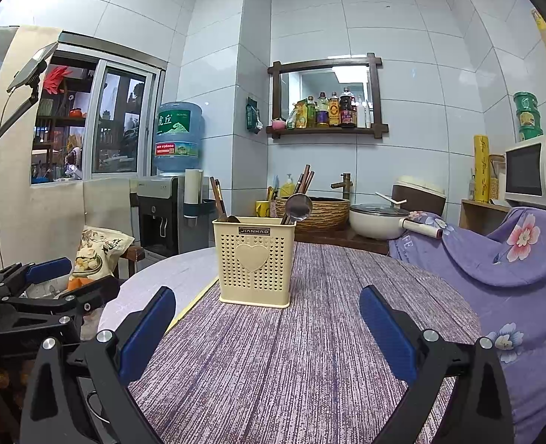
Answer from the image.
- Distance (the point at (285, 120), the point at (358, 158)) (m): 0.55
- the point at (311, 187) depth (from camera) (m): 1.42
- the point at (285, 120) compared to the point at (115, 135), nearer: point at (115, 135)
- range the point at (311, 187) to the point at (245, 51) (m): 0.97
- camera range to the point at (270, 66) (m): 1.39
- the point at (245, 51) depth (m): 1.12
